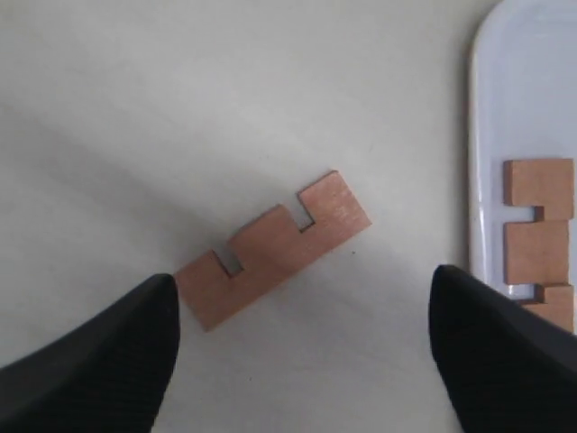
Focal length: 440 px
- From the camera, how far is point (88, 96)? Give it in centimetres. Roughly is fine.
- 17 centimetres
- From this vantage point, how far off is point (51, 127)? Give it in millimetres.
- 165 millimetres
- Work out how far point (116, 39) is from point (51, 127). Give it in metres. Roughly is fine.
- 0.04 metres
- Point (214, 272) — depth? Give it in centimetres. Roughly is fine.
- 17 centimetres
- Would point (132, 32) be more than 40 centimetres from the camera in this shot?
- no
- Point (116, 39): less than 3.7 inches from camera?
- no
